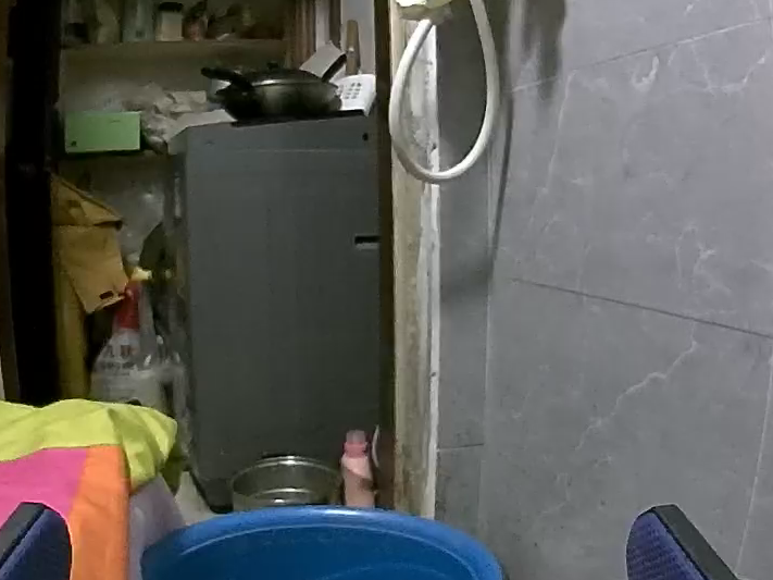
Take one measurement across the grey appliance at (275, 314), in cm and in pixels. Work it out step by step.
Actual size ≈ 71.0 cm
Edge pixels: (268, 123), (281, 454)
Size in the image = sqrt((281 - 268)^2 + (454 - 123)^2) = 331 px
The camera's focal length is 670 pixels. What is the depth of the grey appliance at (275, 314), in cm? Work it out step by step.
Distance from the camera = focal length * actual size / size in the image = 670 * 71.0 / 331 = 143.7 cm
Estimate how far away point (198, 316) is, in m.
1.354
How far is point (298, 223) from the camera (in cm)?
139.4
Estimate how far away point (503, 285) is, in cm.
104.8
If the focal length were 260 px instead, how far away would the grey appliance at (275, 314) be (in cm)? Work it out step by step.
Distance from the camera = focal length * actual size / size in the image = 260 * 71.0 / 331 = 55.8 cm
